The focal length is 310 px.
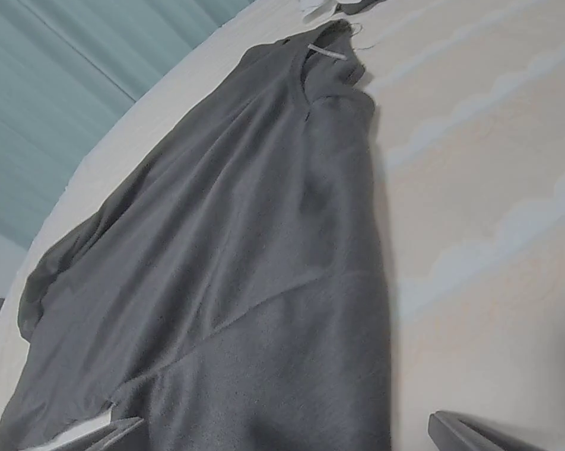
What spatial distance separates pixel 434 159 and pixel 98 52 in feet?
5.967

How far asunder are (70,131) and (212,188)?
191.4cm

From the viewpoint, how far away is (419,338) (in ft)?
0.323

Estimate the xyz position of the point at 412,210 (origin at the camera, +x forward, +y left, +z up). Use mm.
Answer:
(133, -58, 7)

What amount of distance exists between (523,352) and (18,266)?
295.0cm

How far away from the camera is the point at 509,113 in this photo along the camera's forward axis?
0.429 feet

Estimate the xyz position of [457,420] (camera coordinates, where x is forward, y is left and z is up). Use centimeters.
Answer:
(7.3, -5.3, -5.6)

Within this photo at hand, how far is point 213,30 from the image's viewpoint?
4.642 ft

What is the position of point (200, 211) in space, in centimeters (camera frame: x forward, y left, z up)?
(22.6, 6.1, 1.1)

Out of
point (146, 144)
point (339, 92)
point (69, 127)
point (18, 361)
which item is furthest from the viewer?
point (69, 127)

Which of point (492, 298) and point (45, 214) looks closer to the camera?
point (492, 298)

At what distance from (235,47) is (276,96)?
431 millimetres

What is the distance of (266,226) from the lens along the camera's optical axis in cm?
17.2

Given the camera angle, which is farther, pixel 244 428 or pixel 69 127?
pixel 69 127

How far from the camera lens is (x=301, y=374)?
0.106 meters

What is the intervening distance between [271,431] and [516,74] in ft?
0.713

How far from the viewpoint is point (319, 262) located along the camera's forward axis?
0.440ft

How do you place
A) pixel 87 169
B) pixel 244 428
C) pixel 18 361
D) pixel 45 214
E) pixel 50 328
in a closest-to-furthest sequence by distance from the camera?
pixel 244 428
pixel 50 328
pixel 18 361
pixel 87 169
pixel 45 214

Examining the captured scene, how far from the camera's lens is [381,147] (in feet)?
0.554

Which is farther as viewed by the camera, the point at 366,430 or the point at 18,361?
the point at 18,361

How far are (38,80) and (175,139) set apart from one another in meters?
1.753

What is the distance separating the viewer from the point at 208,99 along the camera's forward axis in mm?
339

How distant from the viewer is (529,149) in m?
0.114
